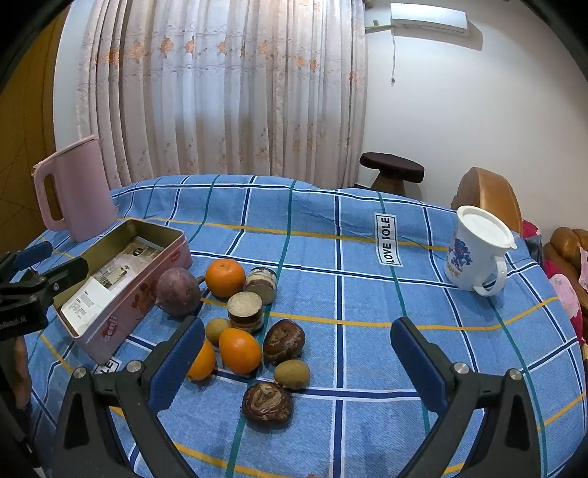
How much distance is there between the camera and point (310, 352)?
0.638 feet

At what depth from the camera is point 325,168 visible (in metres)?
1.988

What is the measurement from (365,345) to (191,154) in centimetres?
123.4

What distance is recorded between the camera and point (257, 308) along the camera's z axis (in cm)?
20.2

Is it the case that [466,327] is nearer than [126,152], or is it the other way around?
[466,327]

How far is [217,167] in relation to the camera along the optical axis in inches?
47.19

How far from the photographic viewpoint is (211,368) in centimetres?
16.3

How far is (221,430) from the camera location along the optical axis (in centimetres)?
12.8

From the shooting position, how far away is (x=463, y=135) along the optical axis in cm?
154.2

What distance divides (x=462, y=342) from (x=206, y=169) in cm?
136.4

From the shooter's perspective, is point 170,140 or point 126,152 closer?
point 126,152

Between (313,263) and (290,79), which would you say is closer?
(313,263)

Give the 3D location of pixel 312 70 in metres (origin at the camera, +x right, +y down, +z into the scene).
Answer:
(0.126, -1.414, 1.318)

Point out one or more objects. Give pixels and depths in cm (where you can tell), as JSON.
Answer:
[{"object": "stool", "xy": [391, 171], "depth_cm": 173.2}, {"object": "purple round fruit", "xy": [178, 292], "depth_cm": 19.5}, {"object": "pink jug", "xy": [75, 191]}, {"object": "pink metal tin", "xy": [147, 294], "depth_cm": 21.6}, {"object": "white lidded mug", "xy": [476, 250], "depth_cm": 22.0}]

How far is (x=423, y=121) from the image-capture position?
1.734 m

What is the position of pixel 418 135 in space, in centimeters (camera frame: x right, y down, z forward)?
(125.1, -121.5, 184.9)

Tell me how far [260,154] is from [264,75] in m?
0.529

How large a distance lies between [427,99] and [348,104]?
2.764 ft
